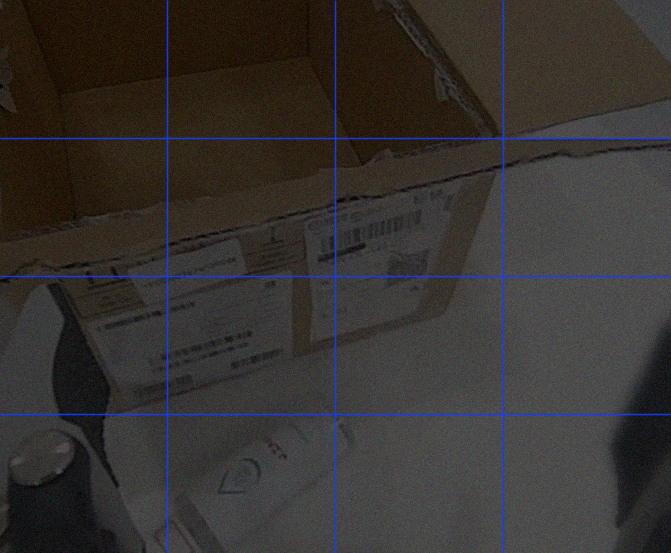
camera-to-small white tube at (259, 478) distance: 35.5 centimeters.
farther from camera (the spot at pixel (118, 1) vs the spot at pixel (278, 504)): The spot at pixel (118, 1).
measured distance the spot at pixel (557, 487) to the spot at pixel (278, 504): 15.6 centimeters.
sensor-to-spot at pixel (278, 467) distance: 35.7 centimeters.
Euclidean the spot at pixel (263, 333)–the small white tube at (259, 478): 7.8 centimeters.
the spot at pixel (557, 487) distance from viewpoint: 35.2 centimeters.
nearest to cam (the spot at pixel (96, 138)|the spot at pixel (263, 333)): The spot at pixel (263, 333).
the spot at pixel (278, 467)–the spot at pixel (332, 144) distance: 24.9 centimeters.
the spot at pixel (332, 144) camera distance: 49.3 centimeters.
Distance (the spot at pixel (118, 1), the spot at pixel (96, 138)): 10.7 centimeters.
